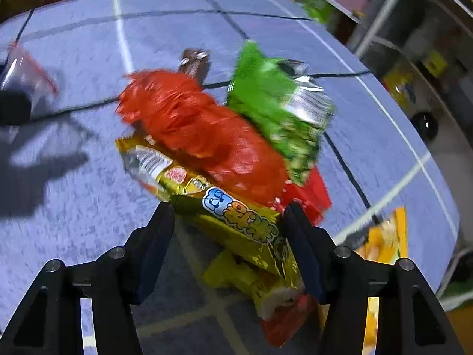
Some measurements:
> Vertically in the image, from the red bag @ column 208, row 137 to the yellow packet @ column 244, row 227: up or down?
down
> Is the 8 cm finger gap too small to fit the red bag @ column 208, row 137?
no
